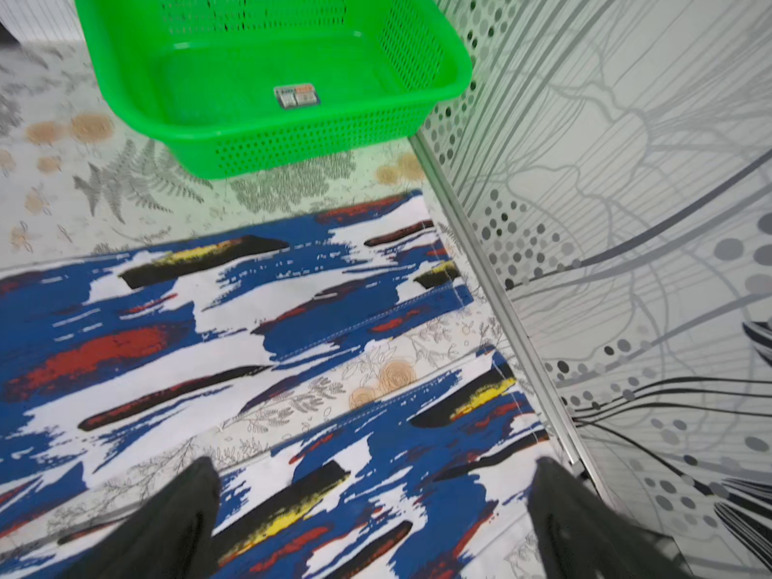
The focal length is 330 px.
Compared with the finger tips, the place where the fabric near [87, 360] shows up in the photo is higher.
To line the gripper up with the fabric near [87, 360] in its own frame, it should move 24.3 cm to the left and 8.4 cm down.
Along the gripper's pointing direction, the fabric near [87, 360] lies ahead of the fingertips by 15.4 cm.
